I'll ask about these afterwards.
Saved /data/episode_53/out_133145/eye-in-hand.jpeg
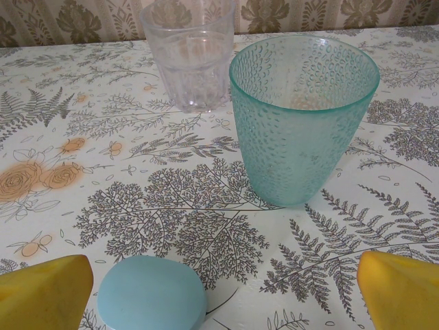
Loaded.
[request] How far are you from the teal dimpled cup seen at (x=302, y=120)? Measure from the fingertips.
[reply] 7.1 cm
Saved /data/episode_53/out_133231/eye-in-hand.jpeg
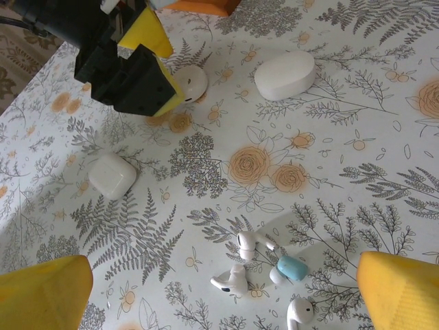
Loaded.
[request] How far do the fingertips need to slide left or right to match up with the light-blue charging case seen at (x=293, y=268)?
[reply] 5.2 cm right
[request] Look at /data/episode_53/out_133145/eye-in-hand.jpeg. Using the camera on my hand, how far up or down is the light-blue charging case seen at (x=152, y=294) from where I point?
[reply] 4.9 cm down
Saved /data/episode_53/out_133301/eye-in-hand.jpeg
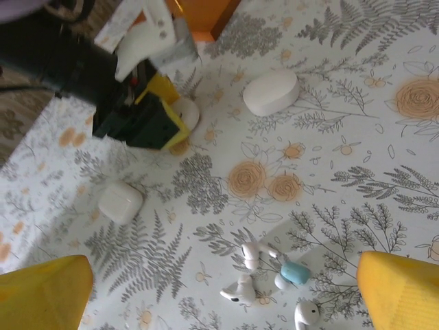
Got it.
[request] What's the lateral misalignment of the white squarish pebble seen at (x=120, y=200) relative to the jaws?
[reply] 11.9 cm left
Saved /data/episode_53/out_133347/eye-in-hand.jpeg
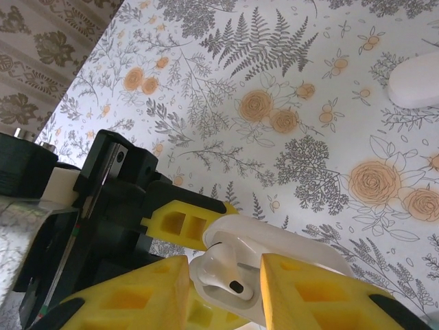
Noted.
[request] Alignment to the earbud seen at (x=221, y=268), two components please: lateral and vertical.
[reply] 0.1 cm left, then 0.8 cm down
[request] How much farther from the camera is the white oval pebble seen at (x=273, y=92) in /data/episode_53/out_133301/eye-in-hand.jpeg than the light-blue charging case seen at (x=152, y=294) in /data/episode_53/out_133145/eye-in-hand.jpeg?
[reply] 13.6 cm
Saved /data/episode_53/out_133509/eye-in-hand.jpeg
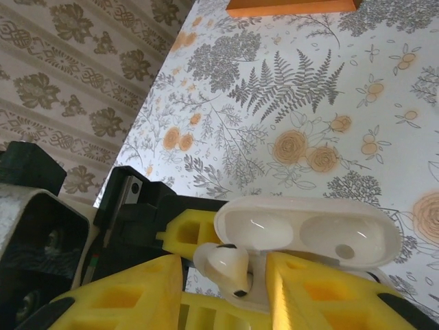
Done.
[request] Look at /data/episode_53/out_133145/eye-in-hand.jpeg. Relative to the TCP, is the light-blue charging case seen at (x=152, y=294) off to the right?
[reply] no
